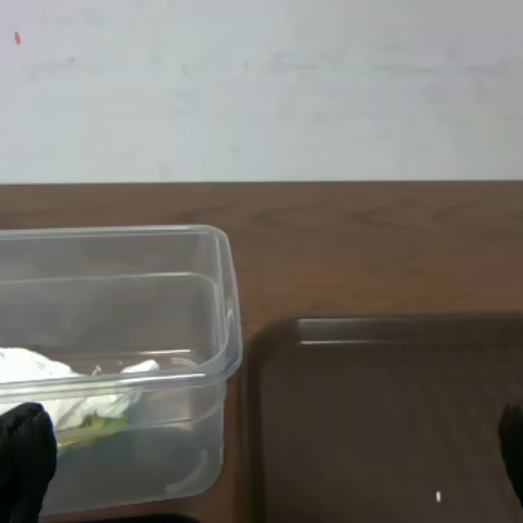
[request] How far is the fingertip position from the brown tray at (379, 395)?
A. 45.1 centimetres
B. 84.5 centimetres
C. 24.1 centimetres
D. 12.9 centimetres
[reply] C
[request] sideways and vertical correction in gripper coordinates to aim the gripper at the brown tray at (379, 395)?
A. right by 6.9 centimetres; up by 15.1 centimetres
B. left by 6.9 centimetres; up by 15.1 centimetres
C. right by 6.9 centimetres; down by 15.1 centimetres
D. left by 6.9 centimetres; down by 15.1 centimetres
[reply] C
